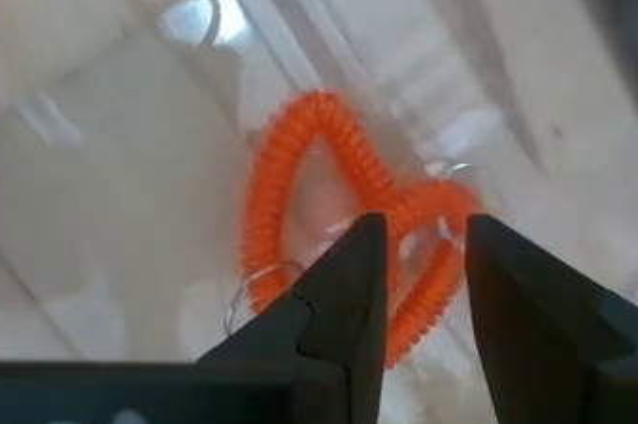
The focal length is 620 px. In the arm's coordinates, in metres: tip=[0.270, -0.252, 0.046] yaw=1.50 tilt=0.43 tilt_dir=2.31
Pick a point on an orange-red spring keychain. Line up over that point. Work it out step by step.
Orange-red spring keychain: at (427, 202)
Going straight down, the gripper lands at: (354, 191)
Offset right in the picture ≈ 0.019 m
Offset up in the picture ≈ -0.004 m
Picture right, in the arm's axes = (cos(yaw), sin(yaw)) = (cos(1.50), sin(1.50)) = (0.071, 0.997)
Picture up, in the arm's axes = (-sin(yaw), cos(yaw)) = (-0.997, 0.071)
Move = offset right × picture right + offset up × picture up = 0.019 × (0.071, 0.997) + (-0.004) × (-0.997, 0.071) = (0.005, 0.019) m
New position = tip + move = (0.270, -0.252) + (0.005, 0.019) = (0.275, -0.233) m
Length of the move = √(0.005² + 0.019²) = 0.01965 m
Lined up before moving (within 0.02 m)? 0.01965 < 0.02, so yes
